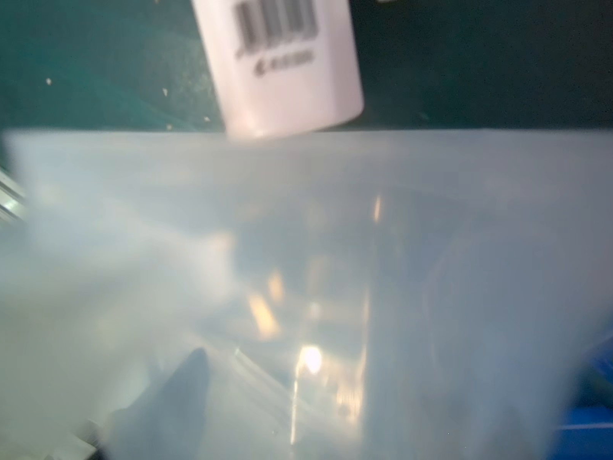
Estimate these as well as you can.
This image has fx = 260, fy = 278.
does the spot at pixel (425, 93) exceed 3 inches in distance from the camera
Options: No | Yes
Yes
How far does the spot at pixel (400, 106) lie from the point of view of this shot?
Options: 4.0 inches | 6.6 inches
4.0 inches
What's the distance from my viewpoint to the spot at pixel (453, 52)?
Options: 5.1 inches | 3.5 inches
3.5 inches
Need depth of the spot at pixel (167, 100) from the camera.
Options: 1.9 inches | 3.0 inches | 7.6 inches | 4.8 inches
4.8 inches
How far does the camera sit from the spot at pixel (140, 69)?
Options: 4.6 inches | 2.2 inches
4.6 inches
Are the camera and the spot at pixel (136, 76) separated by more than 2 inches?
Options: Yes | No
Yes
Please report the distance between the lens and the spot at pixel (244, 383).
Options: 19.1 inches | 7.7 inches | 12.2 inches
7.7 inches
